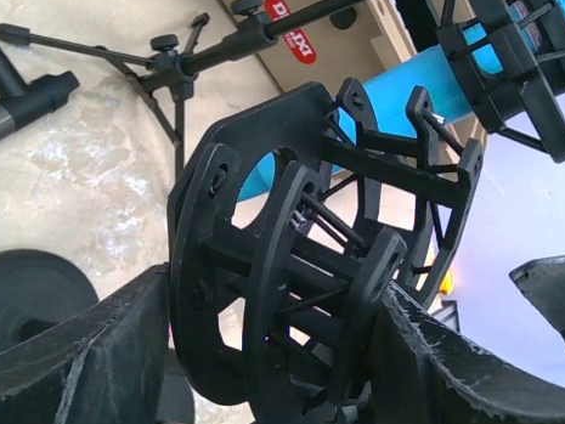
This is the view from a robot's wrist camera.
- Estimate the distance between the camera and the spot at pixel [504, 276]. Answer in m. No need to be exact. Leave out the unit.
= 0.82
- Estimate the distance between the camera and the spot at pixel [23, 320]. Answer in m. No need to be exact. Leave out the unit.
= 0.35
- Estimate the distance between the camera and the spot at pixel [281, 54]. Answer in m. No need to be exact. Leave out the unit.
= 0.54
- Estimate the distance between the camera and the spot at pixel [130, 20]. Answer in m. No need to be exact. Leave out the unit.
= 0.45
